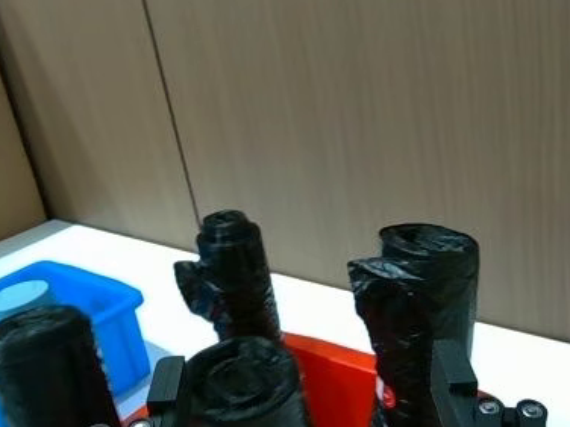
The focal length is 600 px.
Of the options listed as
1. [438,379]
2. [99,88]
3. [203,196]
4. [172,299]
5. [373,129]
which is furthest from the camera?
[99,88]

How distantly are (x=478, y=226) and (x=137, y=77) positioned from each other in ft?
1.405

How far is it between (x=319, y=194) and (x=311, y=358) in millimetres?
221

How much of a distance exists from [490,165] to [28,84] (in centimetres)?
70.4

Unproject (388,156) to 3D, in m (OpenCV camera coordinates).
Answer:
(0.086, -0.047, 0.492)

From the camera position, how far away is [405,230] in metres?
0.280

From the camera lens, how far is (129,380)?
497mm

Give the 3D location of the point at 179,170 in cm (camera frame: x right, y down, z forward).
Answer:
(-12.3, -5.1, 70.1)

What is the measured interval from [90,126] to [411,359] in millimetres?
650

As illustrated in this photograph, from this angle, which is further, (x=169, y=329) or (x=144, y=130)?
(x=144, y=130)

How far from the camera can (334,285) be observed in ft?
1.964

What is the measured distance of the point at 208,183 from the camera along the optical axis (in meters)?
0.674

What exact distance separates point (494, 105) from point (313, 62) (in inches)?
6.50

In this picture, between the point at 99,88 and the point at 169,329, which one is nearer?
the point at 169,329

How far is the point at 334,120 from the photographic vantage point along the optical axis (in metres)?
0.517

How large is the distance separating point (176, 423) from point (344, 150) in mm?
397

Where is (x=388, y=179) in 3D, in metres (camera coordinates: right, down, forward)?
(0.088, -0.029, 0.501)

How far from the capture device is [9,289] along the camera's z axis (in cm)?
50.8

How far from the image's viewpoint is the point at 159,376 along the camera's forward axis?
0.153 m

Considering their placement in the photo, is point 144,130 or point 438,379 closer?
point 438,379

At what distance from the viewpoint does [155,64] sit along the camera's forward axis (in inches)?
25.82

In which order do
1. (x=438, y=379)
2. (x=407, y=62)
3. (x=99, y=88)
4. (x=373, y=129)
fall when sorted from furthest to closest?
1. (x=99, y=88)
2. (x=373, y=129)
3. (x=407, y=62)
4. (x=438, y=379)

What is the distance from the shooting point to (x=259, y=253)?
0.337 meters
